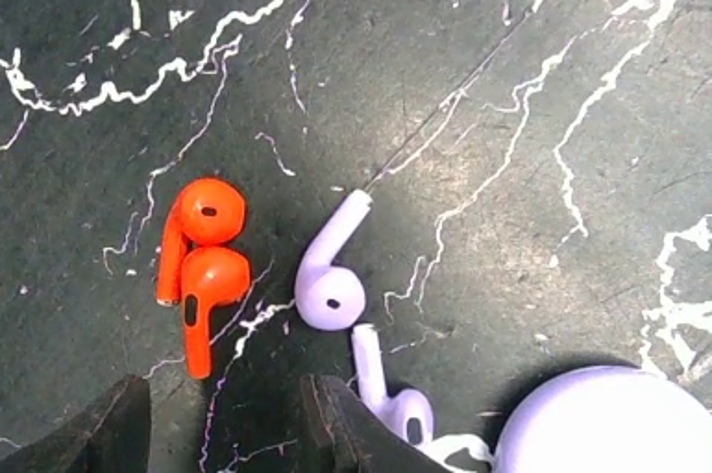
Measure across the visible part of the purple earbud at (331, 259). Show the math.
True size ≈ 2.8 cm
Edges: (328, 330), (334, 212)
Apparent size = sqrt((334 - 328)^2 + (330 - 212)^2) = 118 px
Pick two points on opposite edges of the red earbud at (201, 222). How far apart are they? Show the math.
True size ≈ 2.7 cm
Edges: (159, 269), (233, 187)
Apparent size = sqrt((233 - 159)^2 + (269 - 187)^2) = 110 px
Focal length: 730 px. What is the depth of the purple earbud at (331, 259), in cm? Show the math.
Distance from the camera = focal length * true size / apparent size = 730 * 2.8 / 118 = 17.3 cm
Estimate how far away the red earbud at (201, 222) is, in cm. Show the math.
Distance from the camera = focal length * true size / apparent size = 730 * 2.7 / 110 = 17.9 cm
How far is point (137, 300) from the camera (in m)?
0.184
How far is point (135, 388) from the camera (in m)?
0.136
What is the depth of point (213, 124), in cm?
17.6
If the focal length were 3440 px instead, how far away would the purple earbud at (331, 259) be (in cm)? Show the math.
Distance from the camera = focal length * true size / apparent size = 3440 * 2.8 / 118 = 81.6 cm
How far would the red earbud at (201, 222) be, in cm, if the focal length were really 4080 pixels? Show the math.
Distance from the camera = focal length * true size / apparent size = 4080 * 2.7 / 110 = 100.1 cm
